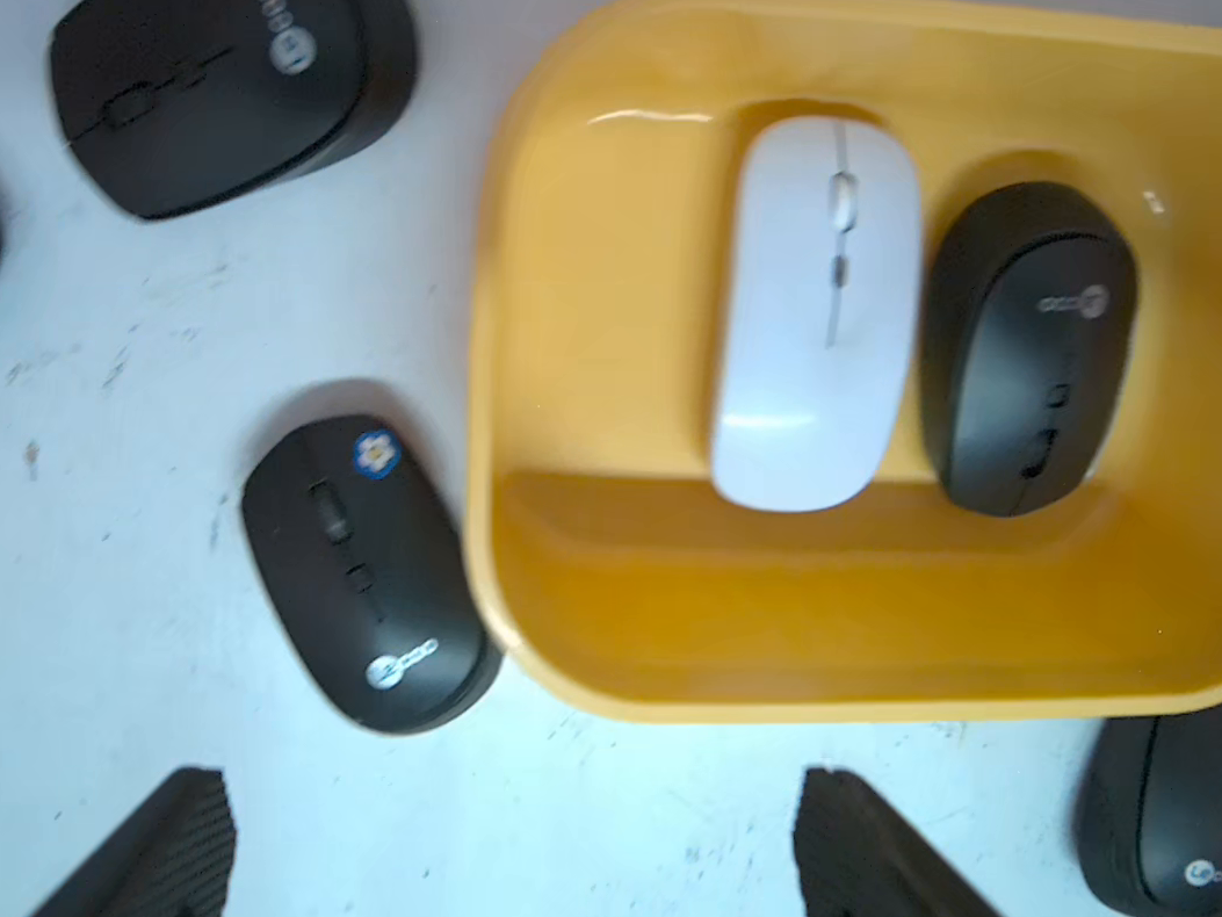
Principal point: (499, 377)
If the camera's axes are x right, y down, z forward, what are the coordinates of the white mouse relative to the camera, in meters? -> (0.090, -0.025, 0.221)
